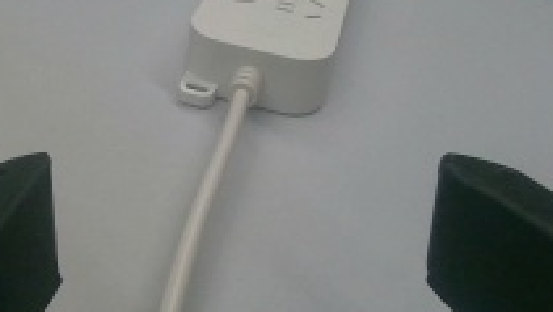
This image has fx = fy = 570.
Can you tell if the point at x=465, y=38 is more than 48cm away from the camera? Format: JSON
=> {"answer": false}
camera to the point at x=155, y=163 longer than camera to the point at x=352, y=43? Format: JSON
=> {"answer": false}
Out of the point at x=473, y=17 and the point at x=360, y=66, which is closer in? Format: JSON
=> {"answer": "point at x=360, y=66"}
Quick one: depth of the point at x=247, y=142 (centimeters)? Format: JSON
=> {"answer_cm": 24.8}
